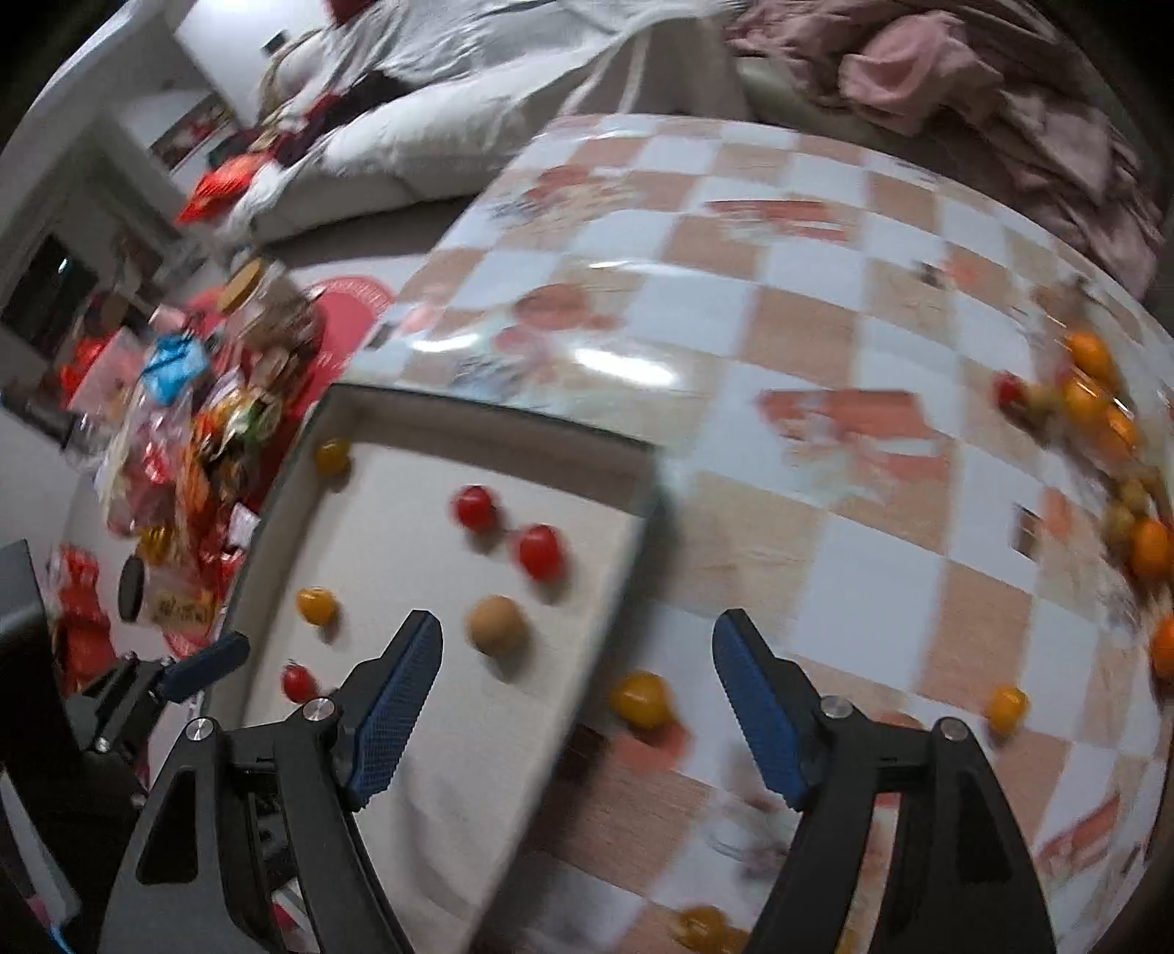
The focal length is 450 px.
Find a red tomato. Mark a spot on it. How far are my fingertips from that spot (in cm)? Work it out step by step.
Where the fingertips would meet: pixel (579, 625), depth ≈ 12.9 cm
Red tomato: pixel (540, 548), depth ≈ 18.6 cm
Forward = object depth - fingertip depth = 18.6 - 12.9 = 5.7 cm
Right of the fingertips ≈ -1.6 cm
Down from the fingertips ≈ -1.7 cm
Distance = √(forward² + right² + down²) = √(5.7² + (-1.6)² + (-1.7)²) = 6.2 cm
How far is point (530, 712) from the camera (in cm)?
17.9
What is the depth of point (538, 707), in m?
0.179
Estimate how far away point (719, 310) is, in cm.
23.0
